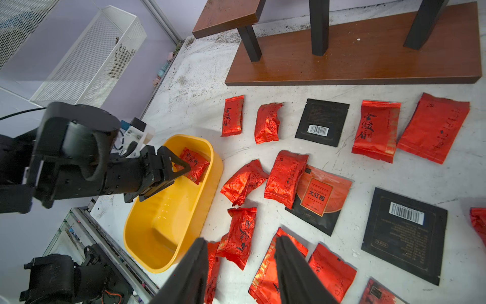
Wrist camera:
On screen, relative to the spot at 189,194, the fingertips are lower.
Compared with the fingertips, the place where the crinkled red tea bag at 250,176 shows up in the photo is higher.
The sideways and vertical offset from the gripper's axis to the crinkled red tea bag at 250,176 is 1.8 cm to the right and 10.0 cm down.
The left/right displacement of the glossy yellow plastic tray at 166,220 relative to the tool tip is 17.8 cm to the left.
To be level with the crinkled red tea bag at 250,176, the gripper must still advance 20.3 cm.
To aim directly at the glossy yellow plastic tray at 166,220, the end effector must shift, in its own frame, down.
